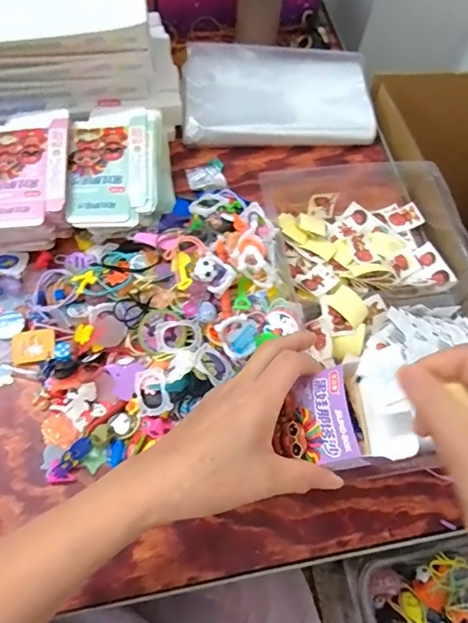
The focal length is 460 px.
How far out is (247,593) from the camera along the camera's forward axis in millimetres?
454

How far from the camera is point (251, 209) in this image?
0.480 meters

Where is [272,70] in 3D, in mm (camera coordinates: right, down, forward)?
(52, -325, 616)

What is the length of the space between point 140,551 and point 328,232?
38.1 cm

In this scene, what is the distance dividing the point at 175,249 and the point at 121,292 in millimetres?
68

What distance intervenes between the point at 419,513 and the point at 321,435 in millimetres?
172

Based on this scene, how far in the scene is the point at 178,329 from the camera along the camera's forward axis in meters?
0.441

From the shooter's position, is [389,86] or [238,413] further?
[389,86]

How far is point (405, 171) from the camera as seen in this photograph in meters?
0.540

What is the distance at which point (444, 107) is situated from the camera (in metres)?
0.710

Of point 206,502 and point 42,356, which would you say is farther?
point 42,356

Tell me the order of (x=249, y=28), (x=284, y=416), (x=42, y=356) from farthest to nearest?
(x=249, y=28), (x=42, y=356), (x=284, y=416)

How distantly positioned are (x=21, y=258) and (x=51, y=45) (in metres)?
0.221

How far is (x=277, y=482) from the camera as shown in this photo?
0.958 feet

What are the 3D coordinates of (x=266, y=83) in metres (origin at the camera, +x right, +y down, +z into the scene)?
(0.044, -0.304, 0.609)

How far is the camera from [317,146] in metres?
0.610

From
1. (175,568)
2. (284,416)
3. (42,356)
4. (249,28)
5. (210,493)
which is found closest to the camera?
(210,493)

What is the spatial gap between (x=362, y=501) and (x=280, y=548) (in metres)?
0.085

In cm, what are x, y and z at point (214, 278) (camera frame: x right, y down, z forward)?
(-1.9, -3.2, 43.5)

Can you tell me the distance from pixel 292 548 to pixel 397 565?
27.4 centimetres

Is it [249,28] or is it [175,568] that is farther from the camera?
[249,28]

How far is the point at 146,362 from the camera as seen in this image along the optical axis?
0.444 meters

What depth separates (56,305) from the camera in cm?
45.5
